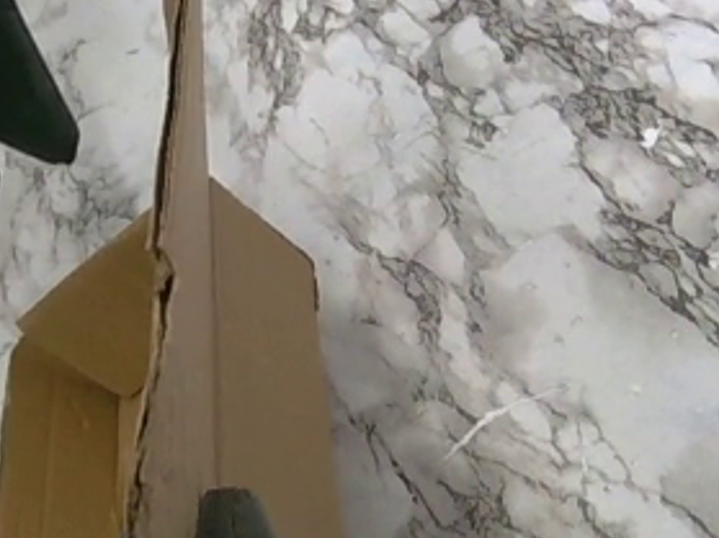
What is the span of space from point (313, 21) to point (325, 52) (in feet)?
0.074

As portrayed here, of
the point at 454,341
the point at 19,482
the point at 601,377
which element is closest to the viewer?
the point at 19,482

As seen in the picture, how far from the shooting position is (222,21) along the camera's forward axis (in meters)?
0.470

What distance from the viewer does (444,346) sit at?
33.4cm

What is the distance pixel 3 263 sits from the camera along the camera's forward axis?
0.421m

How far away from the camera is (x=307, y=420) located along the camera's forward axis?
0.273m

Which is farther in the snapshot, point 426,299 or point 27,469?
point 426,299

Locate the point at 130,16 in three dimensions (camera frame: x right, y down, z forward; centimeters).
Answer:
(-11.1, -12.1, 49.4)

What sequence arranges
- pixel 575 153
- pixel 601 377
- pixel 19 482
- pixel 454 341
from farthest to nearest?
pixel 575 153 > pixel 454 341 > pixel 601 377 > pixel 19 482

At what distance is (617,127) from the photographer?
366mm

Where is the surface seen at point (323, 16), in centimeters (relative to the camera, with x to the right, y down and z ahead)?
(-1.6, -10.7, 44.8)

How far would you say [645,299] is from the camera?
323mm

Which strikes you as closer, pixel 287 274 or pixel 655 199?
pixel 287 274

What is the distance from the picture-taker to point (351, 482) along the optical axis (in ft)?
1.029

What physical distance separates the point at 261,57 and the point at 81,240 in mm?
111

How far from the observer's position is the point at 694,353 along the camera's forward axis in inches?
12.12

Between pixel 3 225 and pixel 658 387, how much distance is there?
28.1cm

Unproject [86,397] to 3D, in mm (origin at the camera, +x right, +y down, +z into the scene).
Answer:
(-88, 42, 320)

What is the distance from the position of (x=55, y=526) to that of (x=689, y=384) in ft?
0.620

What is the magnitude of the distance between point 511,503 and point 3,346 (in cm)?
21.4

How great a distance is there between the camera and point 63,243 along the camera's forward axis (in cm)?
41.6

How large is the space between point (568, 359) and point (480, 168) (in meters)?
0.086
